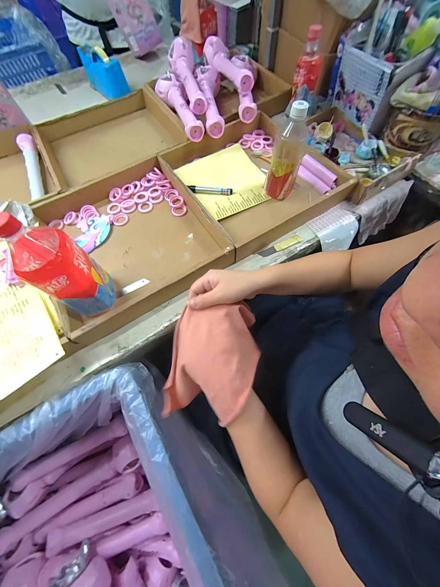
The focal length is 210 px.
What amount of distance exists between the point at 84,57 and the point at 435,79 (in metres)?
1.07

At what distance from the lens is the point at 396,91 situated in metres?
0.51

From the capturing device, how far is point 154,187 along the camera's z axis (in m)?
0.57

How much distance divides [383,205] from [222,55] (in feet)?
2.21

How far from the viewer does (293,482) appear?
0.28m

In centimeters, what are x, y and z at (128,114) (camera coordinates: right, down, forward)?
(-30.9, -60.2, 72.2)

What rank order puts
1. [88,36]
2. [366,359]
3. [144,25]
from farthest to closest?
[88,36] > [144,25] > [366,359]

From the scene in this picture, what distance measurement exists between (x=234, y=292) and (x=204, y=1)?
3.266 ft

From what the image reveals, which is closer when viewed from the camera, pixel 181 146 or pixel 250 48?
pixel 181 146

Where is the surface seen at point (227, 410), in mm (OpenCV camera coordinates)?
(10, 158, 288)

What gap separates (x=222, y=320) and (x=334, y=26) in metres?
0.81

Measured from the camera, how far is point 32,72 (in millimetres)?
851

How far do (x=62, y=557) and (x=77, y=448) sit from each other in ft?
0.67

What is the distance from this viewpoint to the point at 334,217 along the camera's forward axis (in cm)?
52.3

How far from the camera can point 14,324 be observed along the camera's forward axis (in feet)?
1.30

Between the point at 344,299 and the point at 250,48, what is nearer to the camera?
the point at 344,299

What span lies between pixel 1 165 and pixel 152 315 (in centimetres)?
75.9

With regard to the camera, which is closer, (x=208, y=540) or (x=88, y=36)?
(x=208, y=540)

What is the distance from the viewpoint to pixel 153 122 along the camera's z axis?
0.73 meters

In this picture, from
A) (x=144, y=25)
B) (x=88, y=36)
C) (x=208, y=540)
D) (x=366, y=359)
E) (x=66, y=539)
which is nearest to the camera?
(x=366, y=359)

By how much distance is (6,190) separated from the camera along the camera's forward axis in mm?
728

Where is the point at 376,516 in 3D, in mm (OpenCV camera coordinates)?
(104, 148, 142)

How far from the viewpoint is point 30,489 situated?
0.52 metres
